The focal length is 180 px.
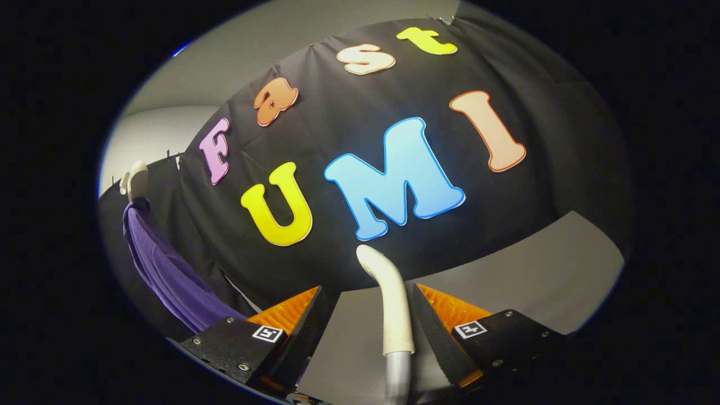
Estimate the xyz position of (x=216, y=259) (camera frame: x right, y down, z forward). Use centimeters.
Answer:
(-81.4, 31.1, 72.4)

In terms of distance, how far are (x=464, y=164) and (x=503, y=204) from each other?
19.4 centimetres

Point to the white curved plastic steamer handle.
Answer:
[391,306]

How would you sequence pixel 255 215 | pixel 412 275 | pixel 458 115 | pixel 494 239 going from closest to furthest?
pixel 458 115
pixel 494 239
pixel 412 275
pixel 255 215

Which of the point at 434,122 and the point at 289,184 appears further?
the point at 289,184

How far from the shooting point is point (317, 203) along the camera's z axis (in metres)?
0.612

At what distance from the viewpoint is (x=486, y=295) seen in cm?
20.6

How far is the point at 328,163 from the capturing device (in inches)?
22.75

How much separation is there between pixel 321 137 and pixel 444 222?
1.661 ft

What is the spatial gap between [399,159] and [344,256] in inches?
16.23

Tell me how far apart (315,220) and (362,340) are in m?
0.476

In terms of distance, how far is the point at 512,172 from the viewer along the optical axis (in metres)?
0.430

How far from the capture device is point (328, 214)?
61.2cm

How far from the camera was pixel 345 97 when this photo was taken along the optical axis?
0.509 metres

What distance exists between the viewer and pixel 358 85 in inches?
19.16

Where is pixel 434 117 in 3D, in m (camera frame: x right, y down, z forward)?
(0.205, -0.314, 0.458)

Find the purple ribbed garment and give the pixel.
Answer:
(169,273)

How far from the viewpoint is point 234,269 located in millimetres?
703

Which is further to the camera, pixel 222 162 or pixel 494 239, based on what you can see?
pixel 222 162
